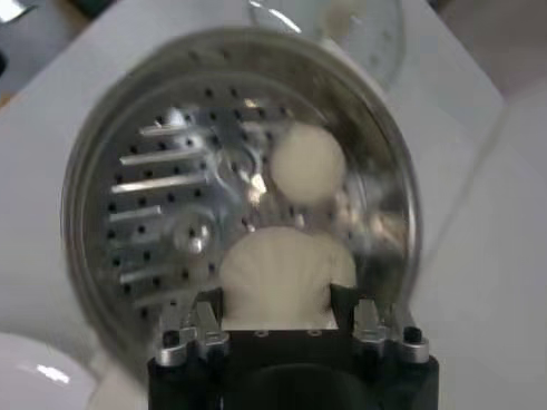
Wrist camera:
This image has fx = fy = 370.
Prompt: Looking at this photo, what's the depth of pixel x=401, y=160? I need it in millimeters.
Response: 347 millimeters

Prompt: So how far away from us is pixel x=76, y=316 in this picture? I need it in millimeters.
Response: 414 millimeters

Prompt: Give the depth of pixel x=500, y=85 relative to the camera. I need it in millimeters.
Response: 838 millimeters

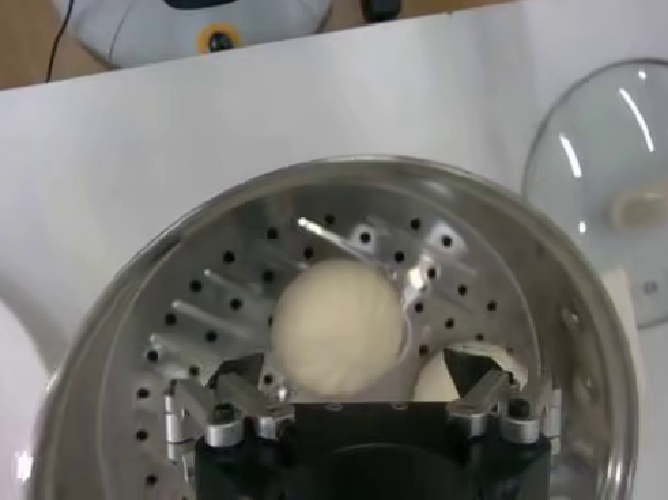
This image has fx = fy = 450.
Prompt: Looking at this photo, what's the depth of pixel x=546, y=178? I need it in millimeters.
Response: 468 millimeters

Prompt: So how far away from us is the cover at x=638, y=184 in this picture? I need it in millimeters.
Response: 492 millimeters

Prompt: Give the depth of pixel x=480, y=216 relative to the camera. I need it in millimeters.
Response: 248 millimeters

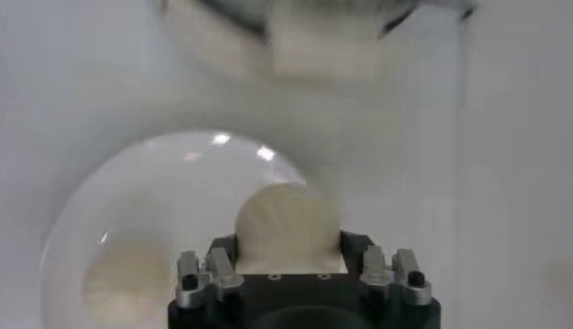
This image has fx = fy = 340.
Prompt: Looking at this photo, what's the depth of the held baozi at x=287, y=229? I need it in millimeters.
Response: 223 millimeters

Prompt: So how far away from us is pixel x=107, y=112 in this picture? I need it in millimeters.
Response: 367 millimeters

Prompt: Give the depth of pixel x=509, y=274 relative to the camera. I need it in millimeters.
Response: 540 millimeters

